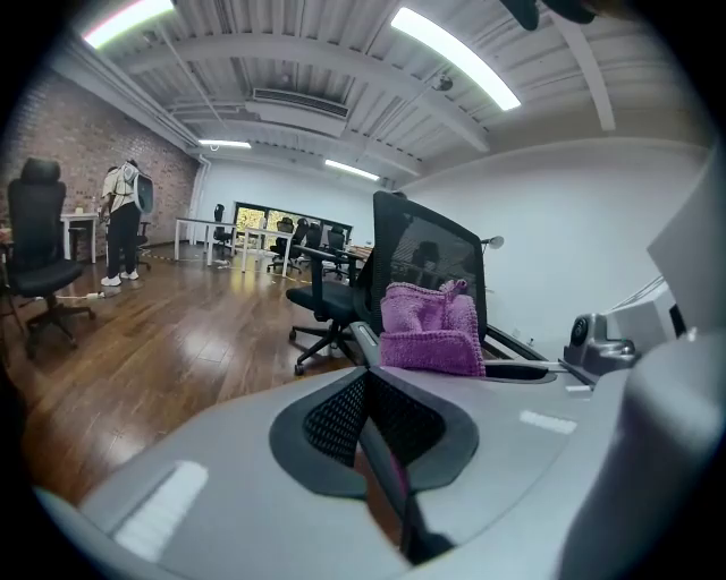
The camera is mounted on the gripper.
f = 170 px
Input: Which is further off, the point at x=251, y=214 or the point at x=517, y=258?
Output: the point at x=251, y=214
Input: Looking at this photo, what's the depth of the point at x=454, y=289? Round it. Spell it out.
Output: twelve centimetres
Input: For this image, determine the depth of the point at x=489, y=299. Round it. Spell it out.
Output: one hundred eighty-eight centimetres
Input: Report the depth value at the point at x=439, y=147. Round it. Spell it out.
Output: two hundred fifty-two centimetres
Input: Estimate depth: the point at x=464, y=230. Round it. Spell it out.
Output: fifty-six centimetres
